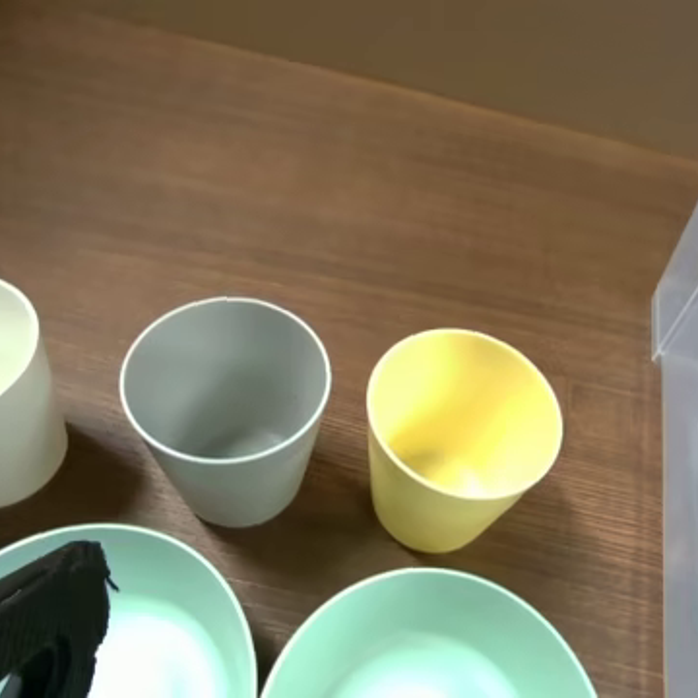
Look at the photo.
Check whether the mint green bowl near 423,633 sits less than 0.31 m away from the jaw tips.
yes
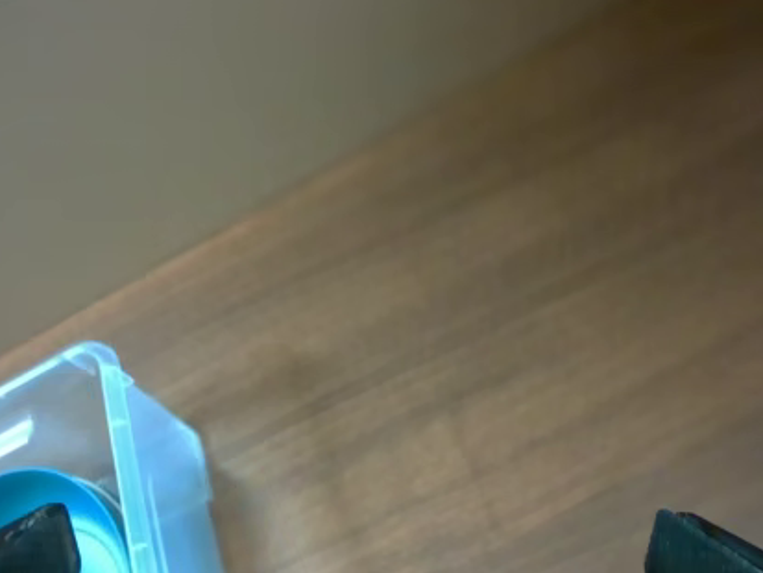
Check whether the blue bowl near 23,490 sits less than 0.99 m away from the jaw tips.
yes
